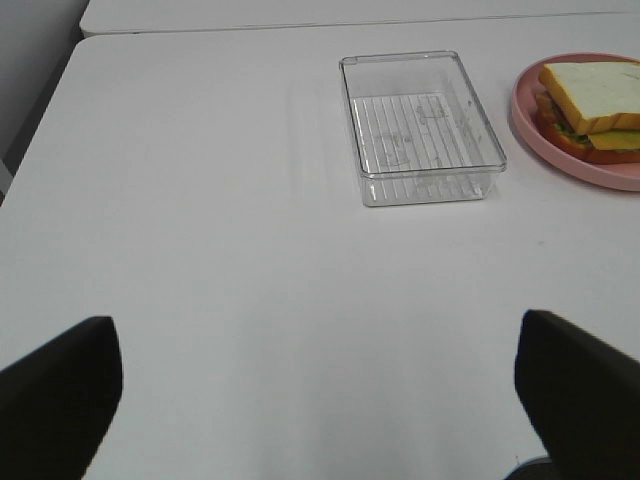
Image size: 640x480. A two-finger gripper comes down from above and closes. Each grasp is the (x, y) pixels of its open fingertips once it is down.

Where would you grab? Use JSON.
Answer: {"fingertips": [[445, 125], [493, 119]]}

